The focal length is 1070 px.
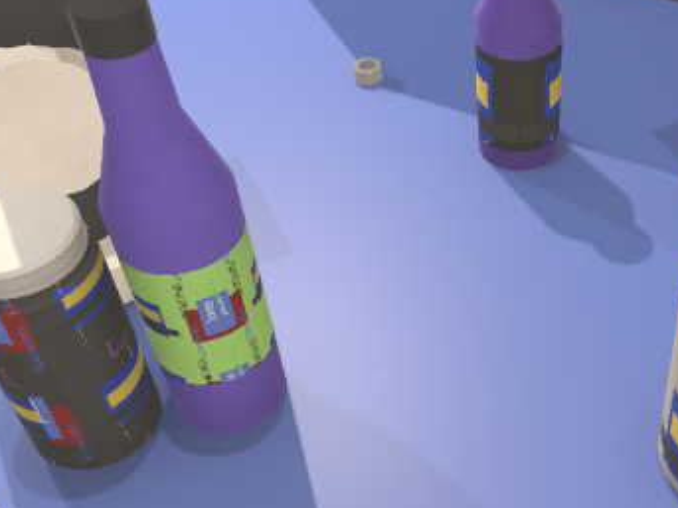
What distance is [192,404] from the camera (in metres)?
0.562

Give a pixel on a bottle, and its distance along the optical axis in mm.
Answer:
(518,60), 651 mm

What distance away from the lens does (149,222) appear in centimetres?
47.9

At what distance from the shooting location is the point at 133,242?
488 millimetres

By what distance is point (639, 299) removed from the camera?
1.993ft

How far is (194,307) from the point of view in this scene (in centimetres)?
51.1

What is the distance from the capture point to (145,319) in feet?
1.743

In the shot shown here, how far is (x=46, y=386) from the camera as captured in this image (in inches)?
20.34

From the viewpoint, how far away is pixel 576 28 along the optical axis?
2.700 feet

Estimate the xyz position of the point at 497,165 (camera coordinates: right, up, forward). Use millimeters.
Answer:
(104, 59, 710)

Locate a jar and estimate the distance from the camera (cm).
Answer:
[50, 325], 49.4 cm
